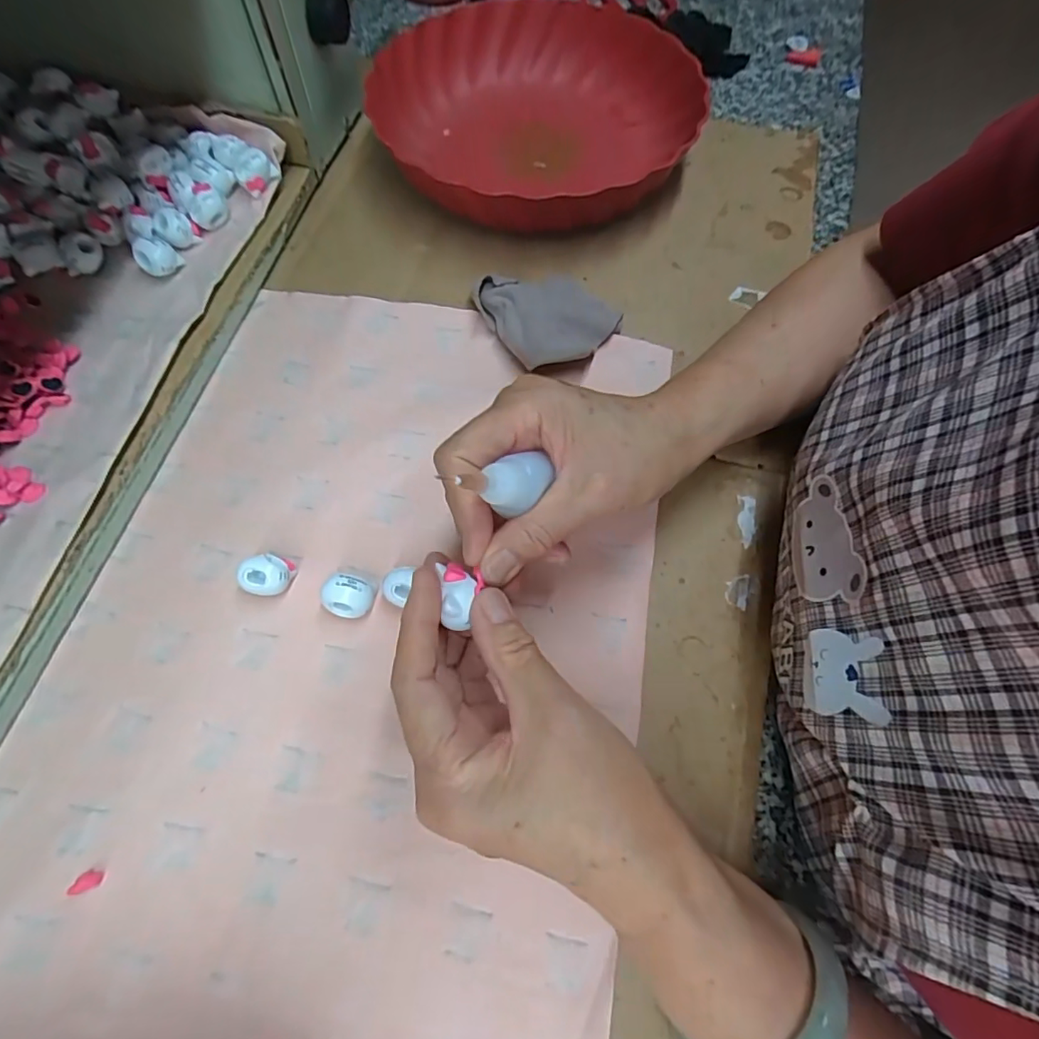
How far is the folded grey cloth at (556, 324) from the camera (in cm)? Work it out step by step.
Edges: (480, 315), (621, 316)
True span ≈ 9.2 cm
Apparent span = √((621 − 480)² + (316 − 315)²) = 141 px
Focal length ≈ 540 px
Distance from the camera = focal length × true span / apparent span = 540 × 9.2 / 141 = 35.2 cm
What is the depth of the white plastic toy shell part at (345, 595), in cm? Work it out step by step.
Edges: (320, 594), (376, 594)
True span ≈ 2.8 cm
Apparent span = 376 − 320 = 56 px
Distance from the camera = focal length × true span / apparent span = 540 × 2.8 / 56 = 27.0 cm
